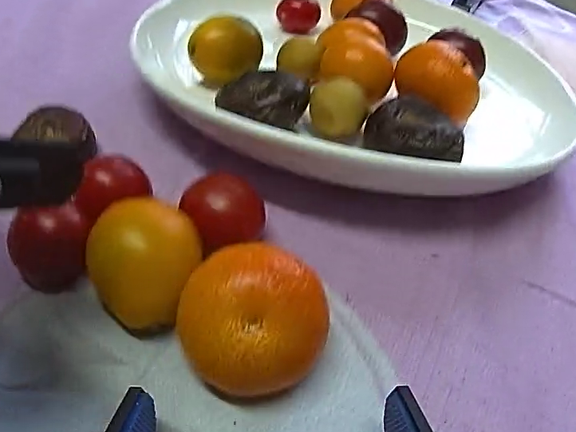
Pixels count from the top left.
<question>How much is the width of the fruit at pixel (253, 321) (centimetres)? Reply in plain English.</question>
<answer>About 4.2 cm, judging by the image.</answer>
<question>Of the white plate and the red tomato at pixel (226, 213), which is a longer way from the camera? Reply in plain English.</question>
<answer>Looks like the white plate.</answer>
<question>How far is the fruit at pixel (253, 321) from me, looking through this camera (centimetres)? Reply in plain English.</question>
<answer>It's about 12.9 cm away.</answer>
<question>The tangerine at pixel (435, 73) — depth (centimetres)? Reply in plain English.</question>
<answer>21.4 cm or so.</answer>
